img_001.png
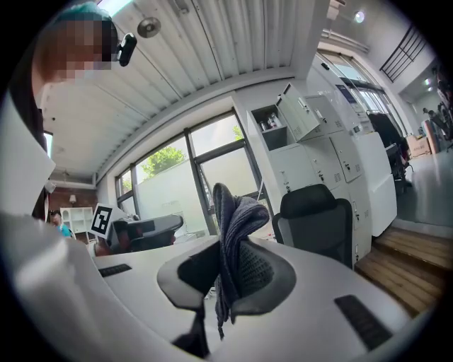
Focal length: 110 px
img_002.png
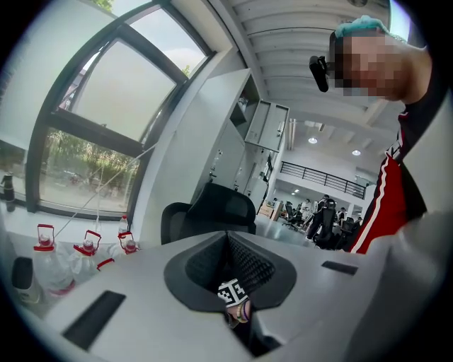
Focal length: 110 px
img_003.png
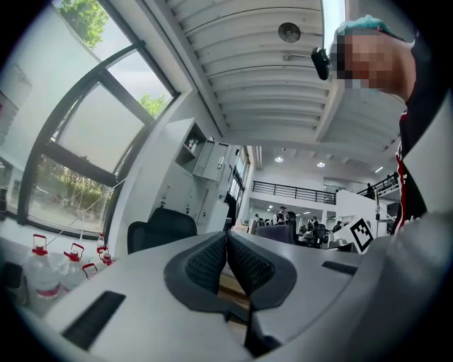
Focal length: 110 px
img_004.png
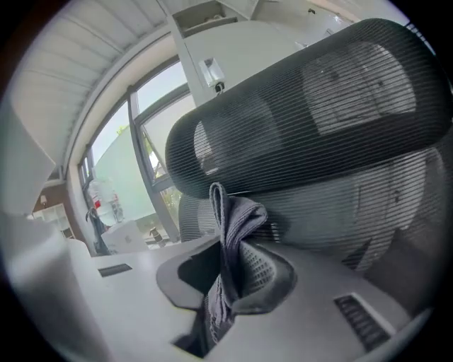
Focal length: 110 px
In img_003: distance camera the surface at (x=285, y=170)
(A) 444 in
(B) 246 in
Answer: B
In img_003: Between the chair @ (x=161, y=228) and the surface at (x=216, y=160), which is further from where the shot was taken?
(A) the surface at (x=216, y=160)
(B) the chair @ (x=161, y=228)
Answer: A
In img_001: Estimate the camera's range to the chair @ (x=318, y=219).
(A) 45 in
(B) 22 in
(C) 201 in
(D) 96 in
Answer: B
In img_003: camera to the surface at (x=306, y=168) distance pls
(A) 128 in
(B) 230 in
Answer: B
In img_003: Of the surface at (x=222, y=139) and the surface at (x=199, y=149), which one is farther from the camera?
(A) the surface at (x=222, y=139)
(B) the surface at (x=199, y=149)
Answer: A
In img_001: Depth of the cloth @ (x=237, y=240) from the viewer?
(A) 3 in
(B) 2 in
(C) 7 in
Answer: A
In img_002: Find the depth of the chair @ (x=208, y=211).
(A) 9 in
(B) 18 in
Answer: B
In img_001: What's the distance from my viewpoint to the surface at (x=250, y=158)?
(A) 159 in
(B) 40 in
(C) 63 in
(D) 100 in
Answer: C
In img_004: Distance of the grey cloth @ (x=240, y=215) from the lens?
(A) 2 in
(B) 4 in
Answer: B
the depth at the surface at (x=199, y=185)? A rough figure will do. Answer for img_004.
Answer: 6 in
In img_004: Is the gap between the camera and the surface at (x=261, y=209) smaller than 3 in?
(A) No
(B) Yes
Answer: A
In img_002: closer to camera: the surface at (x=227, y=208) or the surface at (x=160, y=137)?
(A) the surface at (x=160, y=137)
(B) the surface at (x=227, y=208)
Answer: B
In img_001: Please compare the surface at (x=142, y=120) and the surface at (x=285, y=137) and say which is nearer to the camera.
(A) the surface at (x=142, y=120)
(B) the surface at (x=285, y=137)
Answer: B
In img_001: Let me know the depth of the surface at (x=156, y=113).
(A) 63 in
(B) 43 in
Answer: A
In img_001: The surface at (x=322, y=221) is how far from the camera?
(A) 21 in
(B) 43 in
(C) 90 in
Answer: A
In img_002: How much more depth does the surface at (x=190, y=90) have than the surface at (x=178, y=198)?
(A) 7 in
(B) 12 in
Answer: B
